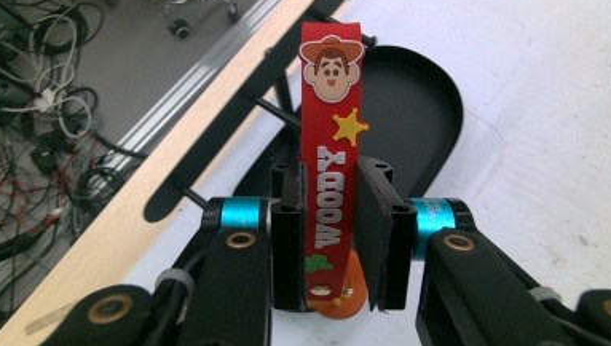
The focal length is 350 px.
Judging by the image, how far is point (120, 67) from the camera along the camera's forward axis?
1177mm

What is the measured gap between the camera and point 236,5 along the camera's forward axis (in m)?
1.177

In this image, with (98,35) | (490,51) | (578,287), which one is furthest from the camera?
(98,35)

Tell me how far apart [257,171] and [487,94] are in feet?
0.855

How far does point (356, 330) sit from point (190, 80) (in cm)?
102.5

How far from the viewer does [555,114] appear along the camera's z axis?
0.366 meters

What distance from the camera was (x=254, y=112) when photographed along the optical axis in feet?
1.305

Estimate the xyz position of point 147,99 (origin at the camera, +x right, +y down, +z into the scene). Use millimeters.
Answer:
(-528, -245, 1136)

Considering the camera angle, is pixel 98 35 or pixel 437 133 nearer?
pixel 437 133

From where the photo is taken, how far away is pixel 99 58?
119.5 cm

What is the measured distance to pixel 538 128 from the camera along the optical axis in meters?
0.364

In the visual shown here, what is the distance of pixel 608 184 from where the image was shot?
0.344 meters

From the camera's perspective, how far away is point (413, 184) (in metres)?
0.359

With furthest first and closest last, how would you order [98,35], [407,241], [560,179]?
1. [98,35]
2. [560,179]
3. [407,241]

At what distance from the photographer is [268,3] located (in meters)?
1.181

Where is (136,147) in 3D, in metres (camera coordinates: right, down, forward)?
(-0.545, -0.082, 1.096)

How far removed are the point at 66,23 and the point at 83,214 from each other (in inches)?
28.81

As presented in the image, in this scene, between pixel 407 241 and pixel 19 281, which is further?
pixel 19 281

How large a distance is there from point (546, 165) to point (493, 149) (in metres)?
0.052

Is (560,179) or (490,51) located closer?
(560,179)

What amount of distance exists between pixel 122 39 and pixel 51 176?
53.0 centimetres

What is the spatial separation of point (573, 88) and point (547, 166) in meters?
0.094

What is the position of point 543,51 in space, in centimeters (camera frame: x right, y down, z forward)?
(26.2, -13.4, 38.5)
